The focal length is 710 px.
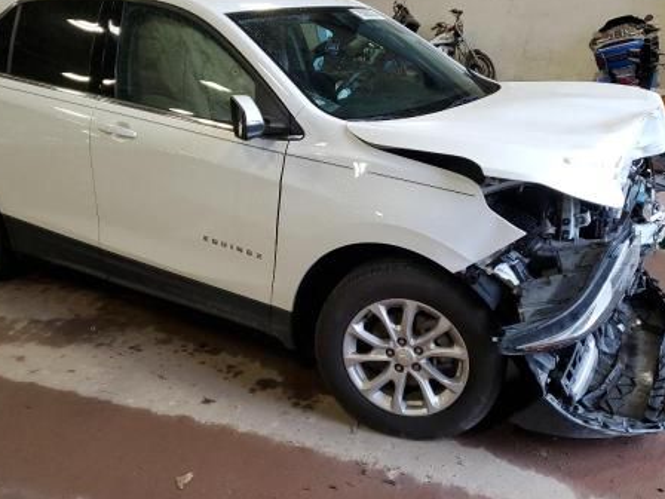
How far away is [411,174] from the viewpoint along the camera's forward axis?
7.96 ft

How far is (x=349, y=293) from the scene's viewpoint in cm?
265

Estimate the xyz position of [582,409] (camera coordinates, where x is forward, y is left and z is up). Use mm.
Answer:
(2632, -908, -578)

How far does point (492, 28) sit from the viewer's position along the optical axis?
970 centimetres

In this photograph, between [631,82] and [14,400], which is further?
[631,82]

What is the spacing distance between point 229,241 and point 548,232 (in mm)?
1233

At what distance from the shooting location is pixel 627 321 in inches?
127

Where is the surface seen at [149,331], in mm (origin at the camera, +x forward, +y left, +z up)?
(3569, 926, -414)

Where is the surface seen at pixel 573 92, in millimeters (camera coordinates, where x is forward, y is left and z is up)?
(3294, -1121, 730)

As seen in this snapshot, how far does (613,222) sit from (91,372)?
2325mm

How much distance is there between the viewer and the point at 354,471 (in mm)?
2602

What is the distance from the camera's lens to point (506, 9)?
9505 millimetres

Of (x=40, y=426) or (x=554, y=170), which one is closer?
(x=554, y=170)

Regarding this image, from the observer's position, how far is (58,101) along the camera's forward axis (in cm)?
327

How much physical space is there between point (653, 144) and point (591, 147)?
505 mm

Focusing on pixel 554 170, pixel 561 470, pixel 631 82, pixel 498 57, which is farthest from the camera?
pixel 498 57

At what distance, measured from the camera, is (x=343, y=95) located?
9.35 ft

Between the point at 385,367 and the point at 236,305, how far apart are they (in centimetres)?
68

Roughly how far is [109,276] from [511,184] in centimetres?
198

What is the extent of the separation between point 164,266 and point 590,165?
1.83m

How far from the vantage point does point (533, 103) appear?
3.07 m

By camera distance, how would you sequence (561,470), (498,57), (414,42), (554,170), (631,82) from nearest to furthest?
(554,170) → (561,470) → (414,42) → (631,82) → (498,57)

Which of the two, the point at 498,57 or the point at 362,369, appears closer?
the point at 362,369
